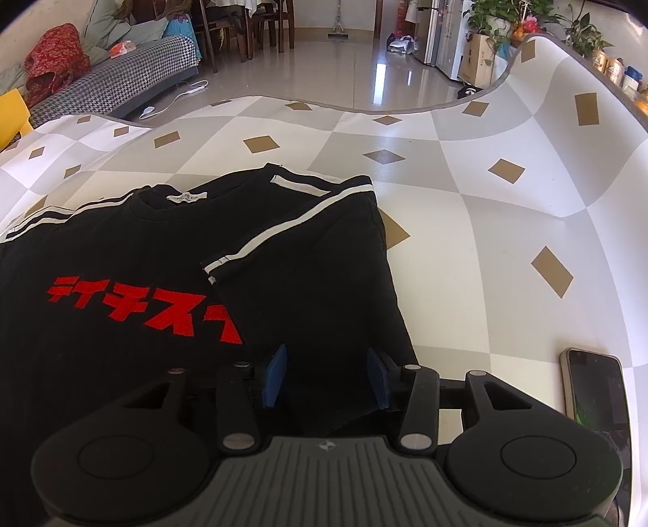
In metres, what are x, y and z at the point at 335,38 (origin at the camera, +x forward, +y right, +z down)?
(3.015, 0.131, -3.178)

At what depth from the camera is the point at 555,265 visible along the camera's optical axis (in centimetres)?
22.4

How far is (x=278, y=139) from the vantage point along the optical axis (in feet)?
1.355

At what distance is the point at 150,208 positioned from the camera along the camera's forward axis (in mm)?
239

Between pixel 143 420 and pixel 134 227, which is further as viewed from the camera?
pixel 134 227

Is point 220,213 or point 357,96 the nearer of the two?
point 220,213

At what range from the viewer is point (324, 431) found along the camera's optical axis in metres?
0.125

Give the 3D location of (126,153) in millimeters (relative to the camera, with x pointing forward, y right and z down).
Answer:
(385, -327, -208)

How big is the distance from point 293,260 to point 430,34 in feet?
9.054

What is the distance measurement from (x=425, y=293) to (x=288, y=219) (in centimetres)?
11.4

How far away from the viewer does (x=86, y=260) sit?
21.0cm

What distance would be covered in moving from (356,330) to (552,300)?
0.572 ft

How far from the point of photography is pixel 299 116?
48.0 cm

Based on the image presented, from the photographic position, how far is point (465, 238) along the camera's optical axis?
0.773 ft

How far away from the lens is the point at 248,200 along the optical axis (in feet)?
0.803

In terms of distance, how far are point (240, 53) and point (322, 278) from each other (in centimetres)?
266.6

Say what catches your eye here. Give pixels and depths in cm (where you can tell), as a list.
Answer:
- neck label (187,197): 25.9 cm
- phone (595,389)
- T-shirt (122,345): 16.6 cm
- folded-over sleeve (308,268): 20.6 cm

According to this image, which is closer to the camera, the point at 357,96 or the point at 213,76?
the point at 357,96
